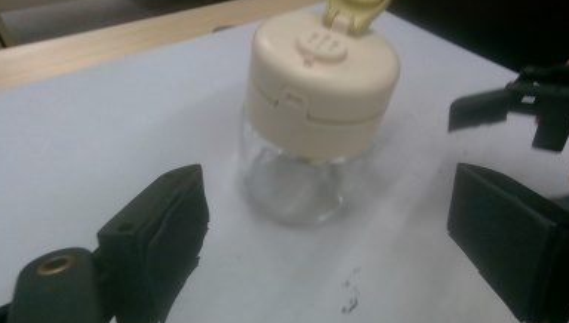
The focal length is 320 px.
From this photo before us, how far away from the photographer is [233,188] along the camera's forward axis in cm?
23.5

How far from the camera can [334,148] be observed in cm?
16.6

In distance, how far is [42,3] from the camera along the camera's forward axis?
1154 mm

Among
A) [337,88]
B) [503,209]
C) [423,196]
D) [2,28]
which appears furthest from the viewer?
[2,28]

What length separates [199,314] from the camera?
17.5 cm

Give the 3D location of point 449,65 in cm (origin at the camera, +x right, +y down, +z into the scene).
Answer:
(22.6, -13.1, 43.0)

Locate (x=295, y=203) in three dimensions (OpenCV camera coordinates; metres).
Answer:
(0.007, 0.027, 0.210)

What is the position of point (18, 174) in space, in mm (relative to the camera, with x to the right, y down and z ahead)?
(-176, 8, 218)

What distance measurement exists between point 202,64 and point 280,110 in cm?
21.4

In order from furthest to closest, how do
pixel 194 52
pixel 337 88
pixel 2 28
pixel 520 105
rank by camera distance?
pixel 2 28
pixel 194 52
pixel 520 105
pixel 337 88

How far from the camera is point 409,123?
323mm

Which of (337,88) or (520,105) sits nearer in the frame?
(337,88)

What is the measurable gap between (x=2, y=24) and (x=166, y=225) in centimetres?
142.2

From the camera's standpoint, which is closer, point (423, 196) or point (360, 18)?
point (360, 18)

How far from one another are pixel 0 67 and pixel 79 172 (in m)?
0.188

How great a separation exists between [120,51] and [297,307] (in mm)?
338

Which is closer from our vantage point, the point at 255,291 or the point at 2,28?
the point at 255,291

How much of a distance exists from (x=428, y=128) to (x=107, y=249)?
1.053 feet

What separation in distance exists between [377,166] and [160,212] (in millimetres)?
229

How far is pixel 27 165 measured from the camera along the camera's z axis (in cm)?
22.3

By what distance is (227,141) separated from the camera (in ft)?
0.874

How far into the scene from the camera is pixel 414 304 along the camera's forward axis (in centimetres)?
19.5

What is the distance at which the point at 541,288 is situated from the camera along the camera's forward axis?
6.3 cm
